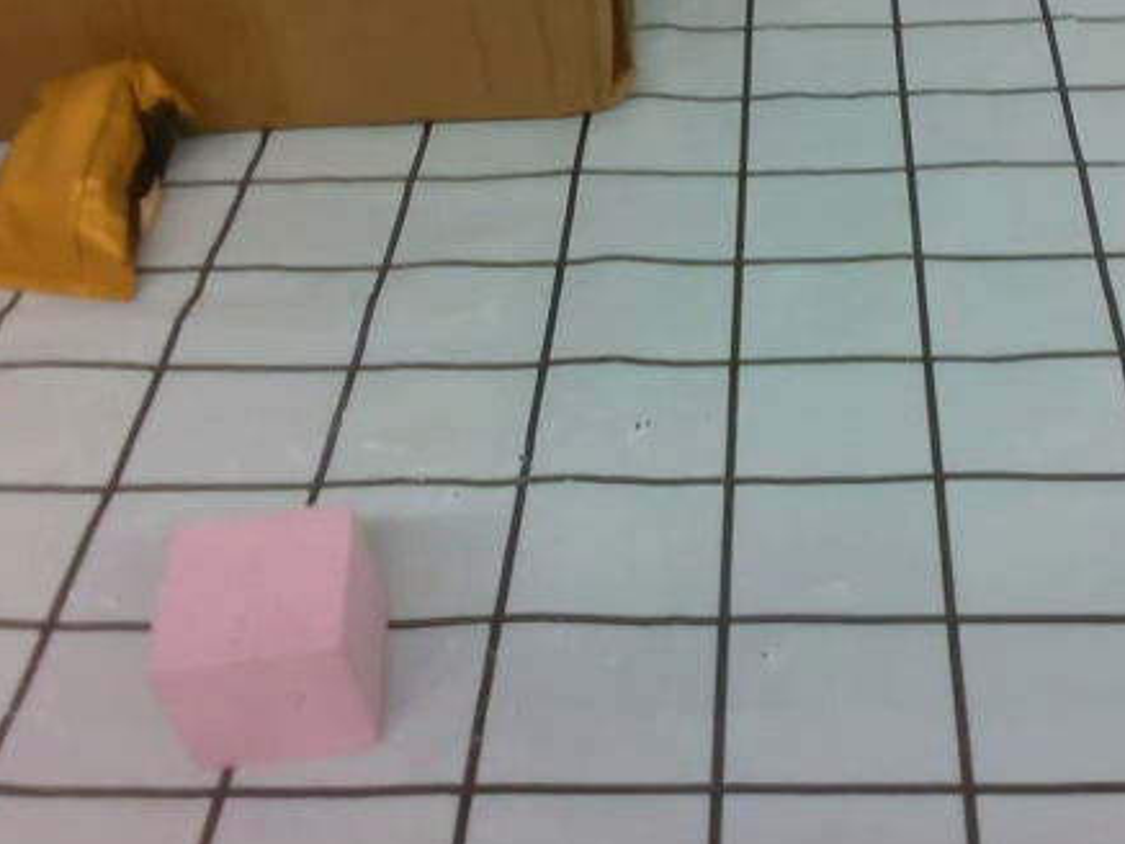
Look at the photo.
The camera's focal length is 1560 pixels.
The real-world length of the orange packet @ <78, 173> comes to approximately 65mm.
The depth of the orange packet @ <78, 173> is 418mm.
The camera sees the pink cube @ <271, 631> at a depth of 312mm.
